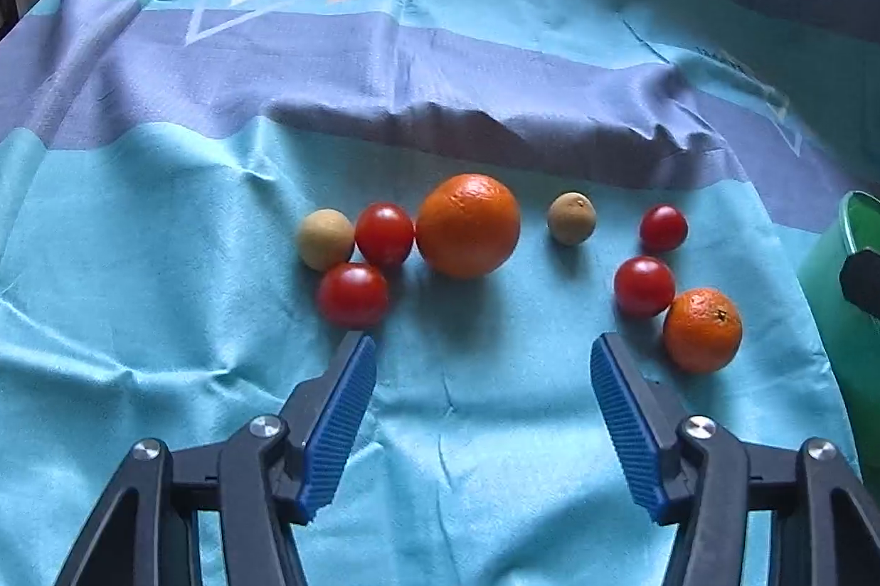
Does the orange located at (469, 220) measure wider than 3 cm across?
yes
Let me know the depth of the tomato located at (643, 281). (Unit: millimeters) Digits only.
201
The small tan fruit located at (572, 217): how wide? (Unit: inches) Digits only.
1.0
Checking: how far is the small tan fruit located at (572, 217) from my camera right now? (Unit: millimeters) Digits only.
217
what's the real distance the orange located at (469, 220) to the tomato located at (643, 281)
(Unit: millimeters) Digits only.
91
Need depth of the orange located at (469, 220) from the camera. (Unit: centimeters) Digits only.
17.4
